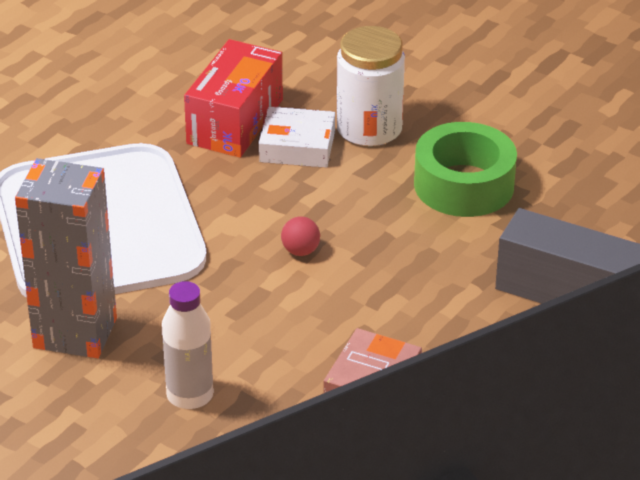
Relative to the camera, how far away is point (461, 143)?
2.239m

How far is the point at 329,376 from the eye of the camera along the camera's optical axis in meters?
1.949

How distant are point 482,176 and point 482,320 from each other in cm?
19.0

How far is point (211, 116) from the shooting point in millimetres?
2246

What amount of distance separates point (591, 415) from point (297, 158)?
2.508 feet

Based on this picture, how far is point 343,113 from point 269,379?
1.350ft

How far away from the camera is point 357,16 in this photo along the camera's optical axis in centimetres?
249.6

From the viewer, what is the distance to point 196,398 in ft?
6.382

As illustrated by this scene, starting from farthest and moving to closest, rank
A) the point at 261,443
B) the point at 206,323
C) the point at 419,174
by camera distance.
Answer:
the point at 419,174 > the point at 206,323 > the point at 261,443

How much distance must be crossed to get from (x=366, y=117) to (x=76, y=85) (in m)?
0.374

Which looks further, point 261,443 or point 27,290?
point 27,290

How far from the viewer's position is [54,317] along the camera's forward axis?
198.3 cm

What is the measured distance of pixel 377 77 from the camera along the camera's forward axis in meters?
2.216

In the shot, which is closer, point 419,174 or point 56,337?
point 56,337

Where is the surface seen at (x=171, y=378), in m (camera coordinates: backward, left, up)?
(-1.934, 0.147, -0.137)

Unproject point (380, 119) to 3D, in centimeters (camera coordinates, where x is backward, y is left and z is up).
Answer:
(-225.6, -7.0, 13.9)

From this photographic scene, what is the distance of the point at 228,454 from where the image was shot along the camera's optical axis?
4.450 feet
